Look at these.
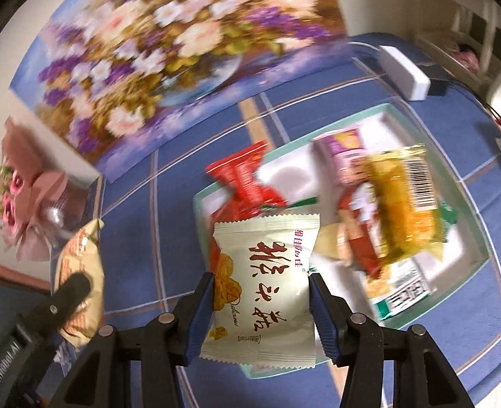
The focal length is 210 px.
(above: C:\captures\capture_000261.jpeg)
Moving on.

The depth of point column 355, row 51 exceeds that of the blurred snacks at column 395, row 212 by 165 mm.
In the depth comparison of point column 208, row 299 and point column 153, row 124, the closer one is point column 208, row 299.
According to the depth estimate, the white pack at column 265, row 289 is 98 mm from the camera.
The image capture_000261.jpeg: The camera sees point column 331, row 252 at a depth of 186 mm.
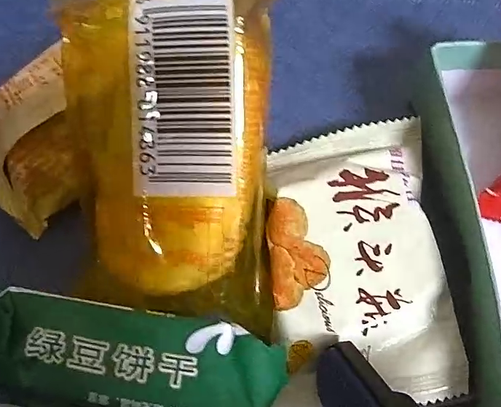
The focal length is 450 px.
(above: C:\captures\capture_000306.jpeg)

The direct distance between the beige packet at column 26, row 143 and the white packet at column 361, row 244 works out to 106 mm.
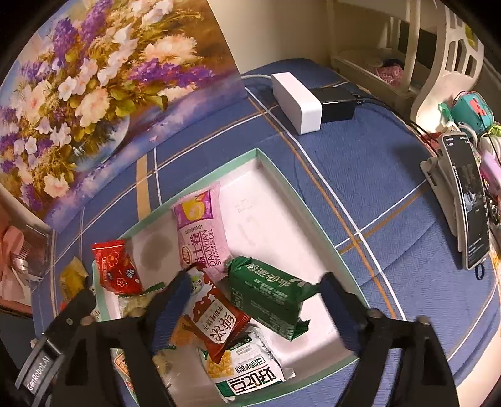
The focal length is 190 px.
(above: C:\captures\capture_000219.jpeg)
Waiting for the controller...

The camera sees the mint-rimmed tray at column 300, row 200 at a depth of 173 mm.
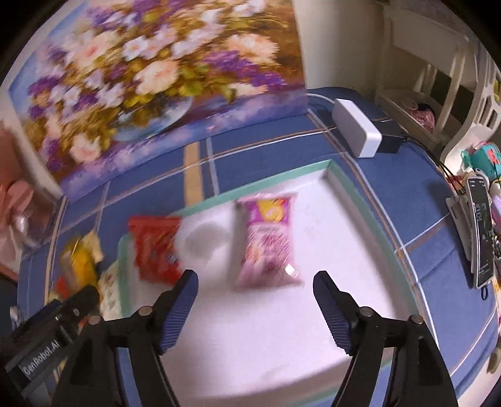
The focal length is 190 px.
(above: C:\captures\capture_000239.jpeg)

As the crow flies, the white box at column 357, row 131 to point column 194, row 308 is 317 mm.
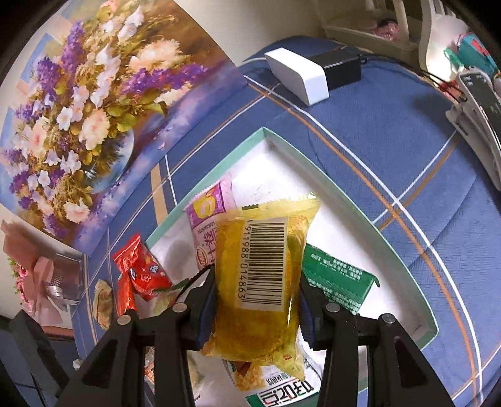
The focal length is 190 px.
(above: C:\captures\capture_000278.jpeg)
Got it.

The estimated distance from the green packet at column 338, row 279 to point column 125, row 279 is 219 mm.
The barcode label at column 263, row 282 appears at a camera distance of 89 mm.
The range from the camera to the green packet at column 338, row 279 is 111 mm.
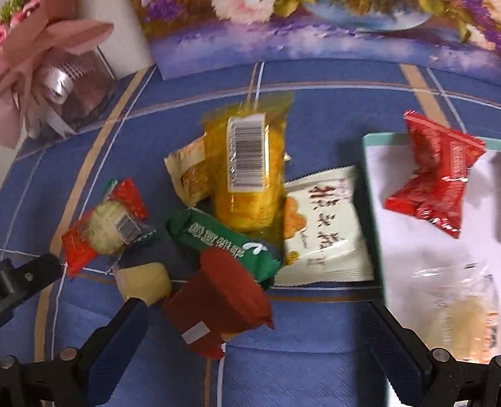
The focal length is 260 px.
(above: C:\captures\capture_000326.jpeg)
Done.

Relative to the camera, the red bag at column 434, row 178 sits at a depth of 141 mm.
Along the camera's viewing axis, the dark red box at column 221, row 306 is 122 mm out.
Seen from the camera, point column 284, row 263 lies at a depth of 167 mm.
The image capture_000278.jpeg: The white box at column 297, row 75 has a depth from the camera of 160 mm.
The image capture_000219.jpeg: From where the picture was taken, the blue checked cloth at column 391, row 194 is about 180 mm away.
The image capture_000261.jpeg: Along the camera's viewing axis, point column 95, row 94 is 277 mm out.
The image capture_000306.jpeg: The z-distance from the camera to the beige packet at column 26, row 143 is 125 mm.
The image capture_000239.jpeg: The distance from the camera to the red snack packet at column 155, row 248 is 170 mm.
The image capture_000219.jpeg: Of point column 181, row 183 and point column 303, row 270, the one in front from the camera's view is point column 303, row 270.
